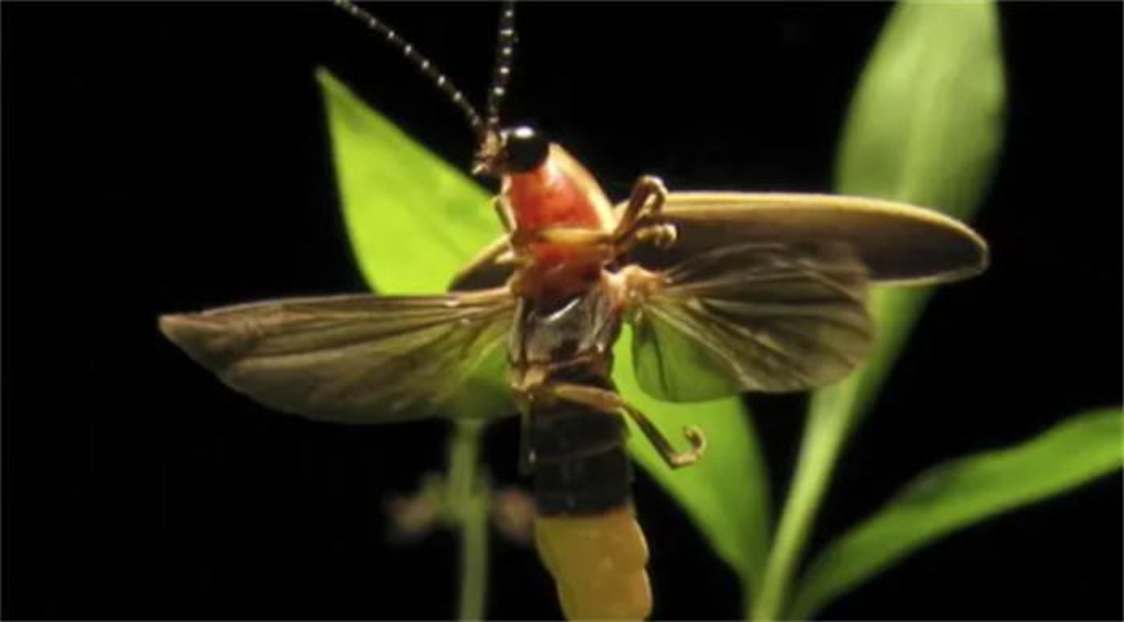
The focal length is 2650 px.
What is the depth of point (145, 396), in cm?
8.4
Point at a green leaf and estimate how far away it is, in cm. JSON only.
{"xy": [448, 230], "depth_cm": 7.5}
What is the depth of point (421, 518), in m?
0.08
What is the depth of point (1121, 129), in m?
0.08
